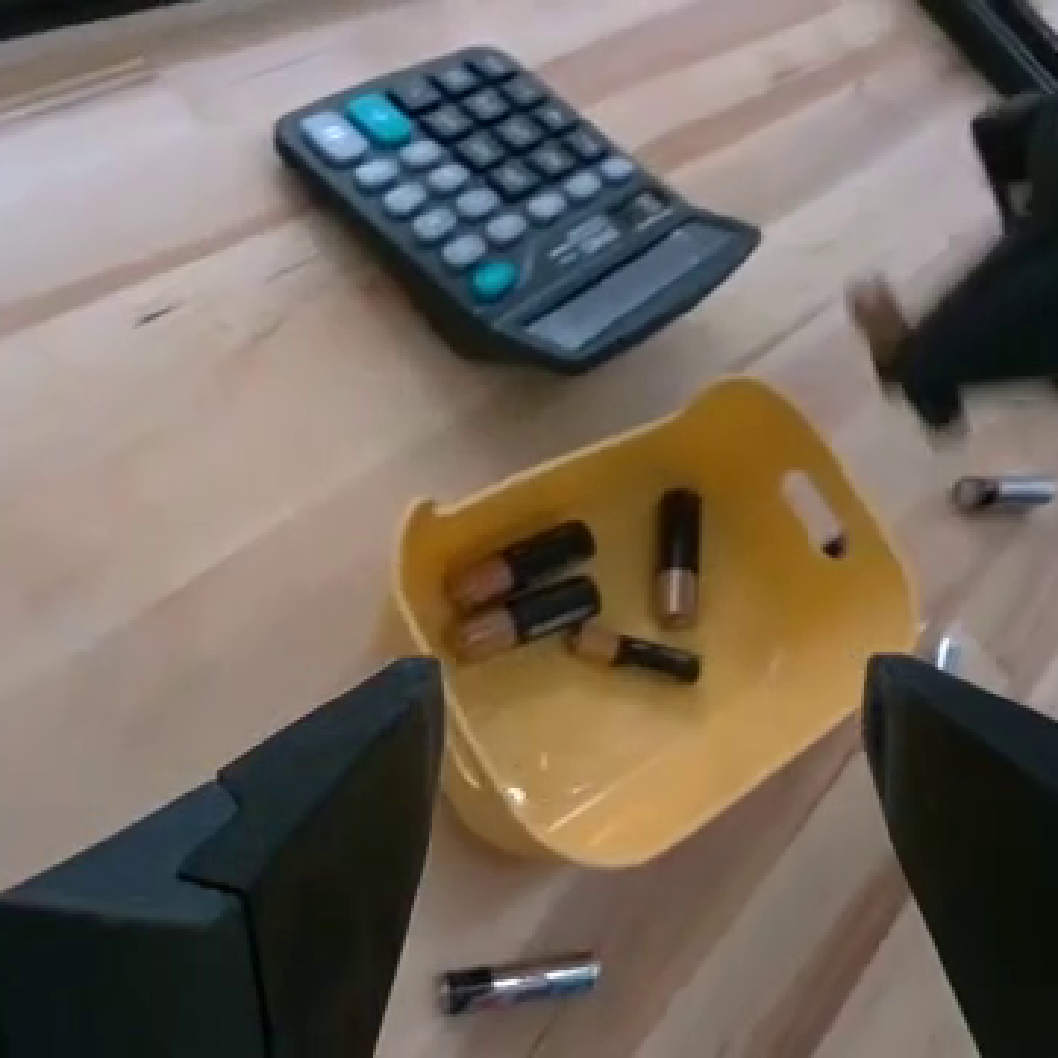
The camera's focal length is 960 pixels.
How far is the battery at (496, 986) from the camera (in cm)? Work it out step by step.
Actual size ≈ 4.2 cm
Endpoints: (442, 994), (596, 972)
Size in pixels = sqrt((596 - 442)^2 + (994 - 972)^2) = 156 px
Distance = focal length * actual size / size in pixels = 960 * 4.2 / 156 = 25.8 cm
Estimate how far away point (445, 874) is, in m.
0.261
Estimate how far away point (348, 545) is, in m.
0.288
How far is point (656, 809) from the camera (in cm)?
27.1
